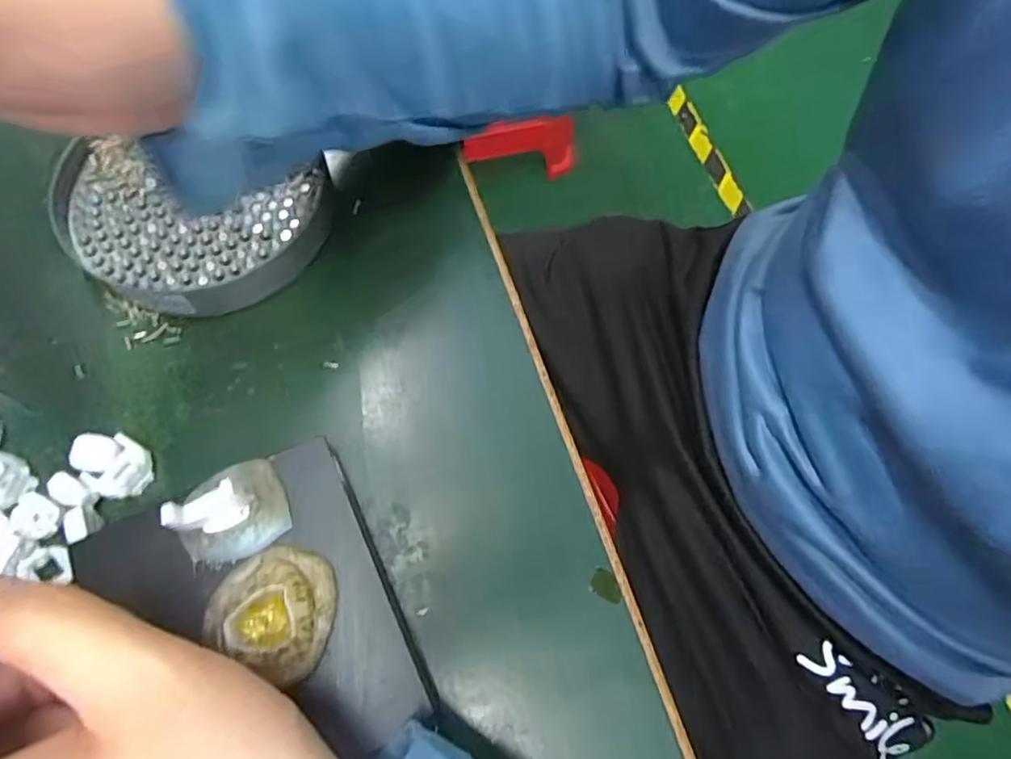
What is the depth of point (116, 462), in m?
0.23
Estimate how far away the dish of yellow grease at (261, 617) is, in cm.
19.4
